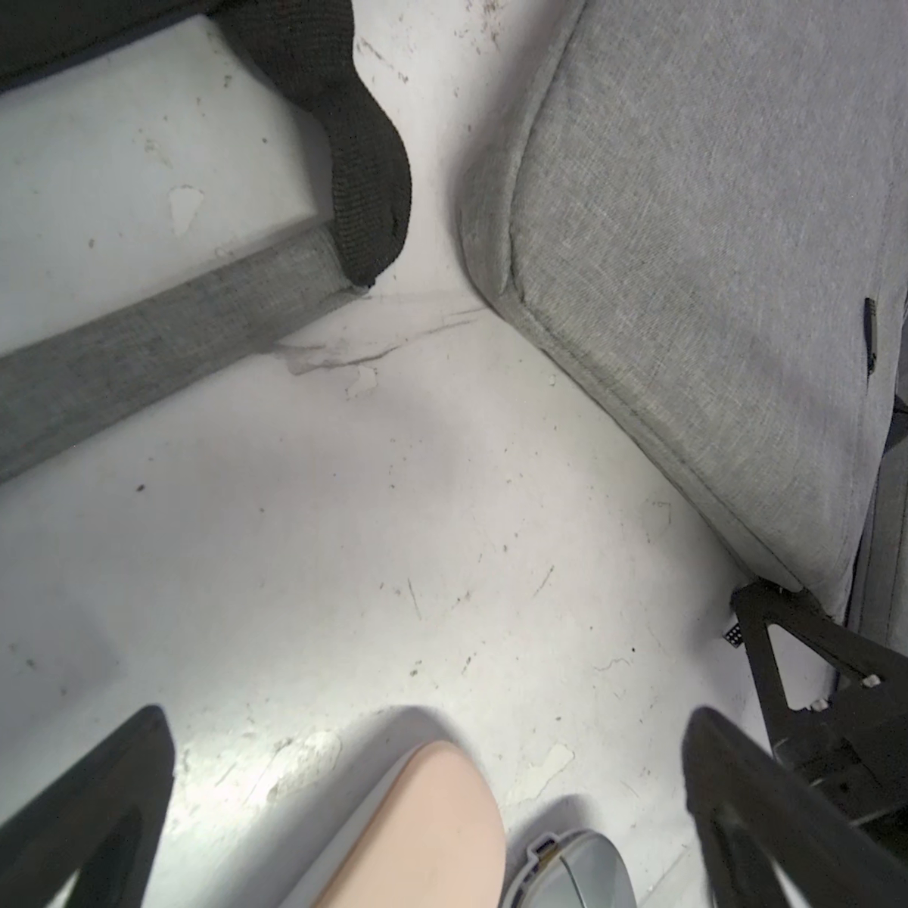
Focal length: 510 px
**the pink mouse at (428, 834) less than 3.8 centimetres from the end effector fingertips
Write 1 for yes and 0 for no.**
0

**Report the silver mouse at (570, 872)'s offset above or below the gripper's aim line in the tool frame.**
10.8 centimetres down

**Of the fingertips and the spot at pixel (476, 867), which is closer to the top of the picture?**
the fingertips

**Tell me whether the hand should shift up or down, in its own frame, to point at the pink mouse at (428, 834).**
down

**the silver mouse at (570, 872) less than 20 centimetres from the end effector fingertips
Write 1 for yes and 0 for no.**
1

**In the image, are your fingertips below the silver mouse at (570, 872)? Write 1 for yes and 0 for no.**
0

